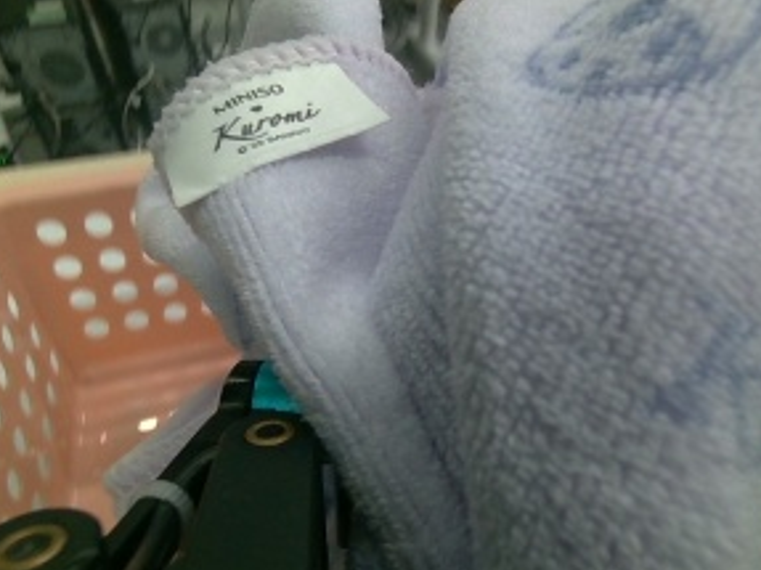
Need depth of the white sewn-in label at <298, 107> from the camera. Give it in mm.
89 mm

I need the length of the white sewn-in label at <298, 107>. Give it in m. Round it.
0.03 m

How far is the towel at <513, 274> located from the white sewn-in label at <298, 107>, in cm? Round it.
5 cm

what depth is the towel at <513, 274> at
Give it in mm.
61 mm

